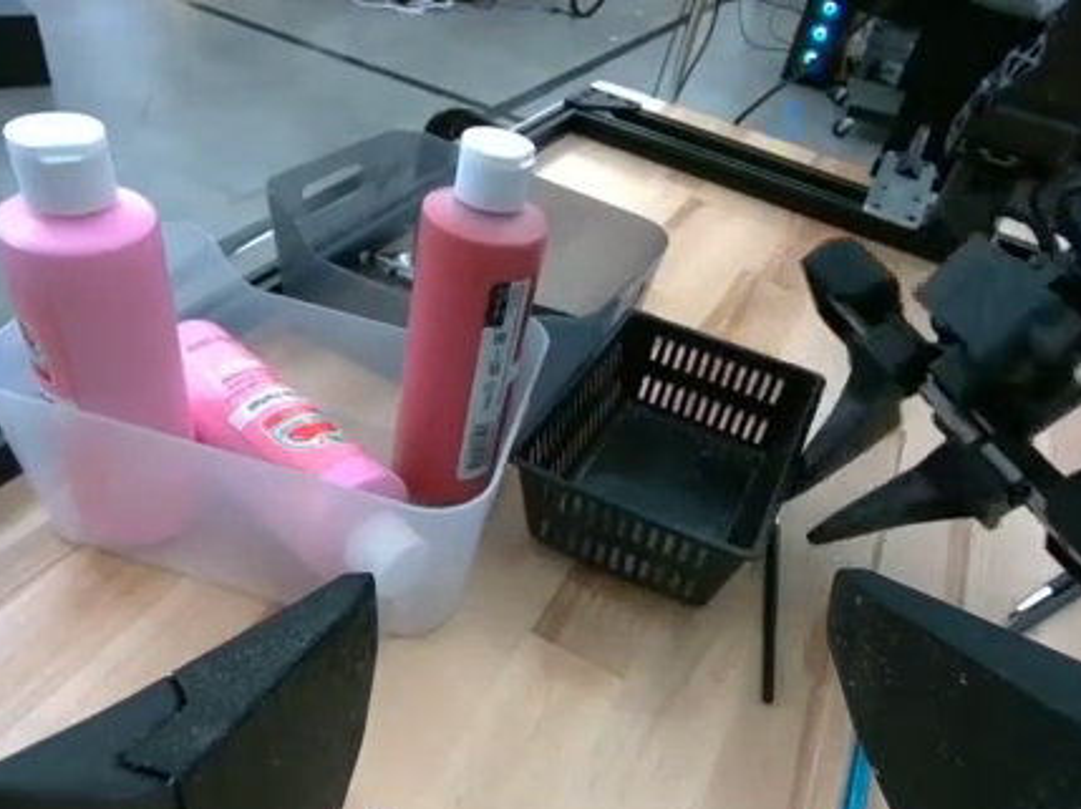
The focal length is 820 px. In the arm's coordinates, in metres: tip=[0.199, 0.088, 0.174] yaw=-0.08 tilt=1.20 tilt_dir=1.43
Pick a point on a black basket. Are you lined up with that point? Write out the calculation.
Black basket: at (676, 467)
Going straight down, the gripper lands: below the image
Gap right in the image ~ 0.096 m
Gap up in the image ~ 0.256 m
Image right, in the arm's axes = (cos(yaw), sin(yaw)) = (cos(-0.08), sin(-0.08)) = (0.997, -0.080)
Image up, in the arm's axes = (-sin(yaw), cos(yaw)) = (0.080, 0.997)
Move = gap right * image right + gap up * image up = 0.096 * (0.997, -0.080) + 0.256 * (0.080, 0.997) = (0.116, 0.248) m
New position = tip + move = (0.199, 0.088) + (0.116, 0.248) = (0.315, 0.336) m
Length of the move = sqrt(0.116**2 + 0.248**2) = 0.274 m
Lined up (within 0.02 m)? 0.274 >= 0.02, so no
